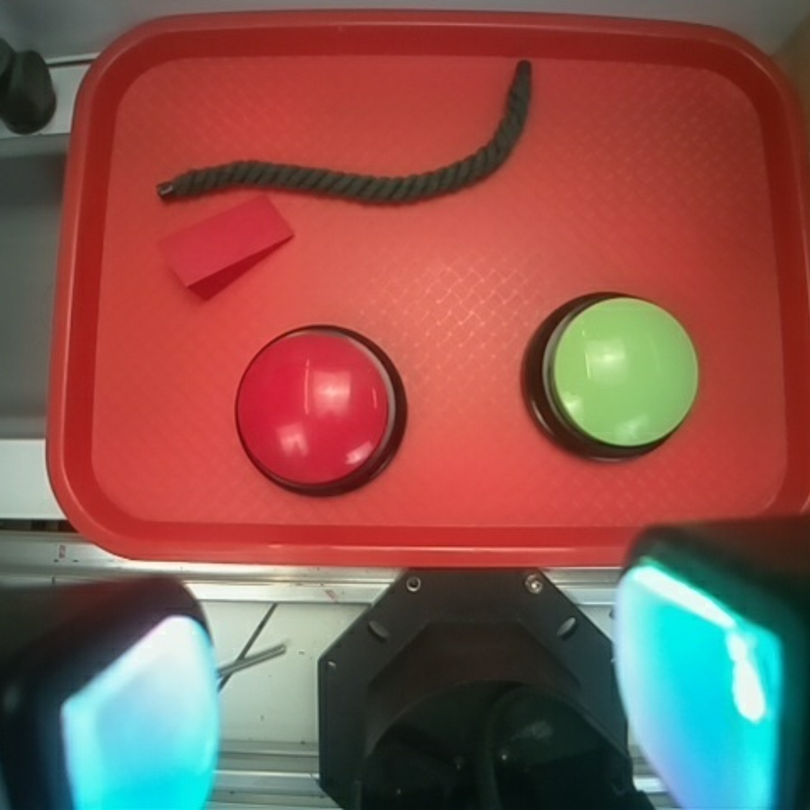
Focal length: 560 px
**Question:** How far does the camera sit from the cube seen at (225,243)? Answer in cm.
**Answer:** 29.4 centimeters from the camera.

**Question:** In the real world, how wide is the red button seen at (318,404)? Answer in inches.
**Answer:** Close to 3.3 inches.

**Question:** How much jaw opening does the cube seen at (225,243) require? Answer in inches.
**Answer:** About 1.4 inches across.

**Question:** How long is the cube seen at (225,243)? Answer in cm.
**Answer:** About 6.5 centimeters, I think.

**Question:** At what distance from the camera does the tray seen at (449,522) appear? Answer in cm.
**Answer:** Estimated at 29.2 centimeters.

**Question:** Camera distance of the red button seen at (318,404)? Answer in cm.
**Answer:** Estimated at 26.7 centimeters.

